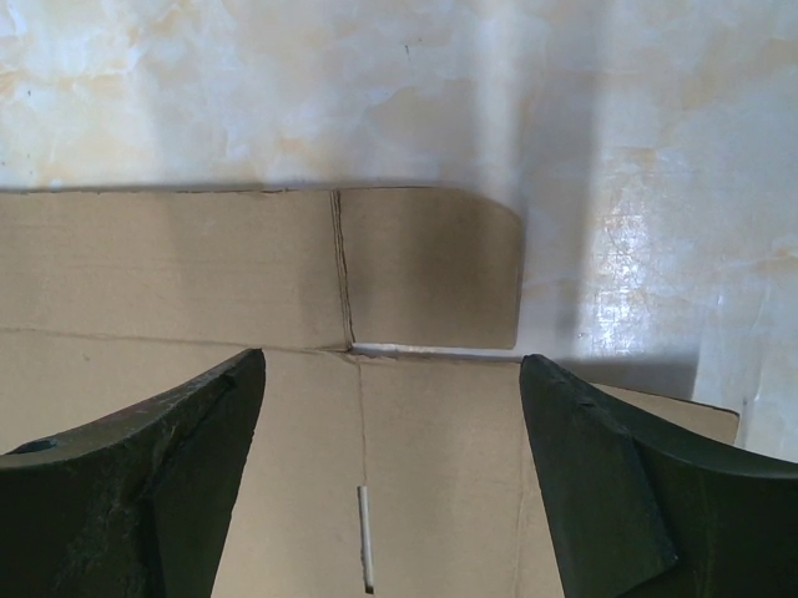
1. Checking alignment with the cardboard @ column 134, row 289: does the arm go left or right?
Left
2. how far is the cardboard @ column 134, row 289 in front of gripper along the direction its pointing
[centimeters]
~4.7 cm
